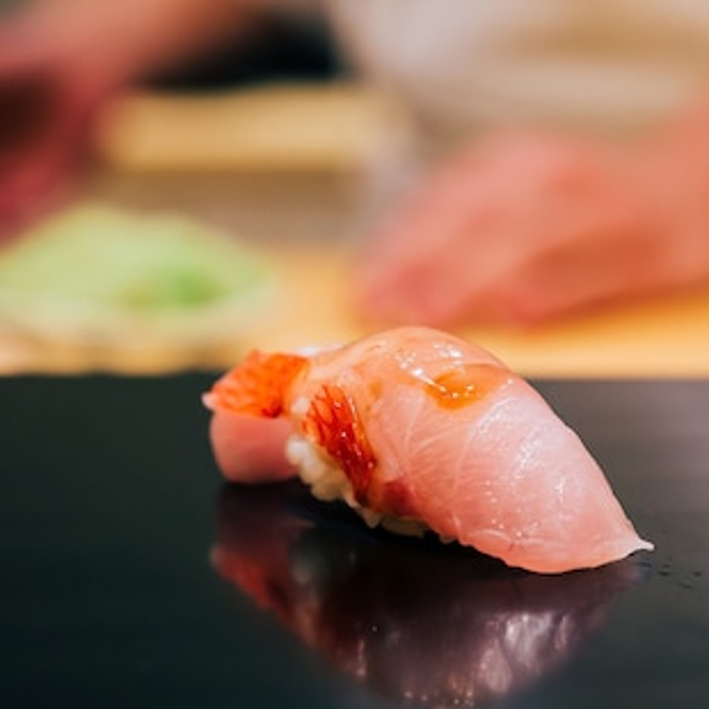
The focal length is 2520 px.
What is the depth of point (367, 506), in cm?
36.0
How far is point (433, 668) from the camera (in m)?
0.326
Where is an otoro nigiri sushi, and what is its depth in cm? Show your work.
Position in the image: (424, 447)
Endpoints: (218, 383), (648, 543)
Apparent size = √((648 - 218)² + (543 - 383)²) = 459 px
Real size ≈ 6.5 cm
Distance = focal length · real size / apparent size = 2520 · 6.5 / 459 = 35.7 cm
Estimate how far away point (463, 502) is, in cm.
35.1
